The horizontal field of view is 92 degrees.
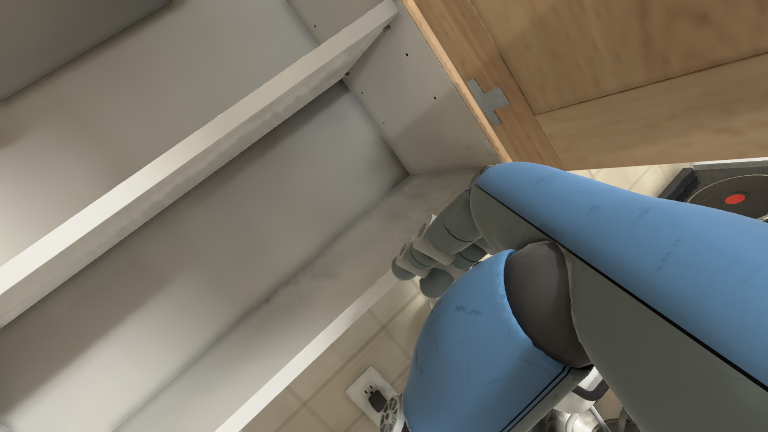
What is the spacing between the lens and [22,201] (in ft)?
1.728

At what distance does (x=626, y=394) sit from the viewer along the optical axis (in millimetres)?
80

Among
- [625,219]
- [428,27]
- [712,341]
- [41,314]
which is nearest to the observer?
[712,341]

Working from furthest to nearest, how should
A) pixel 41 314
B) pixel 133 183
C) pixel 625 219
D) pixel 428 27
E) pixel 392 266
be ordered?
pixel 41 314 → pixel 428 27 → pixel 133 183 → pixel 392 266 → pixel 625 219

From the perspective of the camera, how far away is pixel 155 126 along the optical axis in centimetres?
57.8

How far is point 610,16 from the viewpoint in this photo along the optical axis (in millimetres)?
259

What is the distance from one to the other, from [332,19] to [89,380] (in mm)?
654

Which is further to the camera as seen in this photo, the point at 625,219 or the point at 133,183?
the point at 133,183

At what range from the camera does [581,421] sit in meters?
0.630

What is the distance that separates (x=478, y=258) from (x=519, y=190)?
15.6 cm

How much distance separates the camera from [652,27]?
0.244 meters

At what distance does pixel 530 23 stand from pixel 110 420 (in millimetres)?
771

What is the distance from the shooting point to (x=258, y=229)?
64.0cm

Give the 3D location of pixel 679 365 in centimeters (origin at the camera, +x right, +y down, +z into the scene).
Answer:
(5.4, 2.7, 6.8)

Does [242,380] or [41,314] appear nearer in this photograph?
[242,380]

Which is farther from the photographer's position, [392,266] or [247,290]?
[247,290]

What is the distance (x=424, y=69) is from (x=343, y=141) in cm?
25.6

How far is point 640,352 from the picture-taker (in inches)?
2.99

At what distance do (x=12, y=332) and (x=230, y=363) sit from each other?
325mm

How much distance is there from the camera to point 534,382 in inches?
4.22

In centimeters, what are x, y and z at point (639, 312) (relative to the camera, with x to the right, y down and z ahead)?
(5.3, 2.0, 7.8)

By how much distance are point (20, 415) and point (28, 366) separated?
7.1 centimetres

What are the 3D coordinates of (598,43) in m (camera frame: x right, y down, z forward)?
(0.159, -0.128, 0.278)
